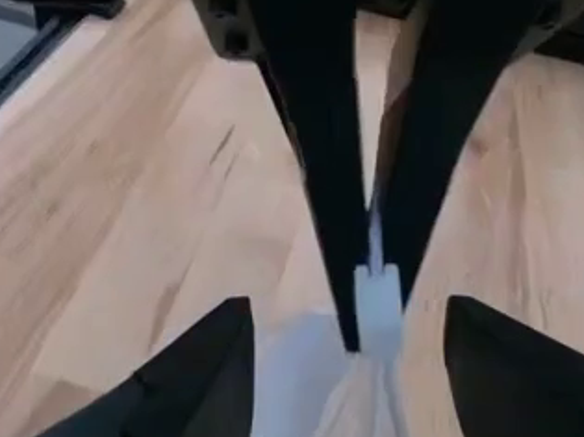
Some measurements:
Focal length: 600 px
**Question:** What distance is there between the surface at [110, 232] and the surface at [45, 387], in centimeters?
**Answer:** They're about 8.6 centimeters apart.

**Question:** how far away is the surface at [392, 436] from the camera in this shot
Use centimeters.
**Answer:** 24.5 centimeters from the camera.

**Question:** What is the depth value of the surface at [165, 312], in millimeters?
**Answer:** About 270 millimeters.

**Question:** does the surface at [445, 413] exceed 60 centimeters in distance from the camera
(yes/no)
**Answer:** no

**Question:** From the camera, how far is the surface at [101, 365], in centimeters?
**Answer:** 24.7 centimeters, roughly.

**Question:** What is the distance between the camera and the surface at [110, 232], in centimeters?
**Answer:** The camera is 29.8 centimeters from the surface at [110, 232].

